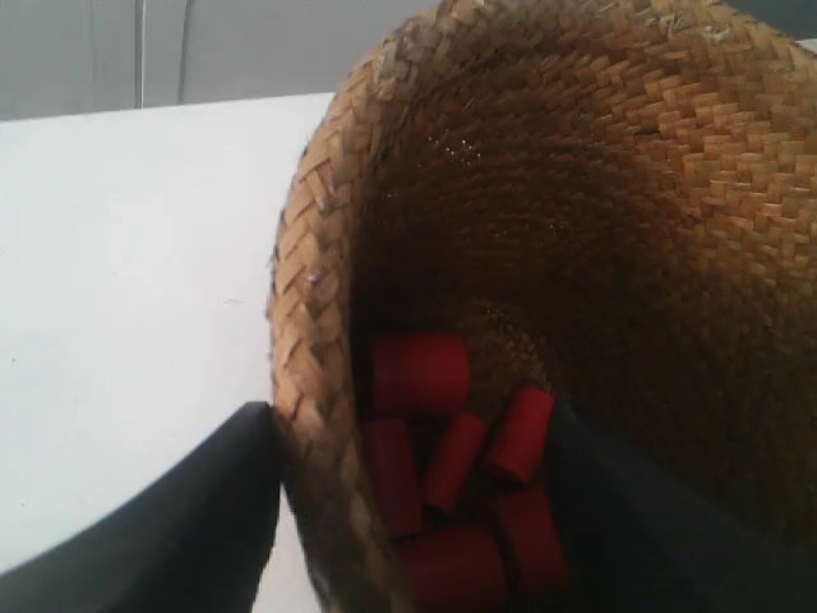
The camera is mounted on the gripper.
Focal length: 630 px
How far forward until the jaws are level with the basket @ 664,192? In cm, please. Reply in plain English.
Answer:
The forward offset of the basket @ 664,192 from the gripper's fingertips along the gripper's pointing direction is 17.7 centimeters.
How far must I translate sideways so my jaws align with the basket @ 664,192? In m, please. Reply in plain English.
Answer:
Centering the tool tip on the basket @ 664,192 calls for a sideways translation of 0.113 meters right.
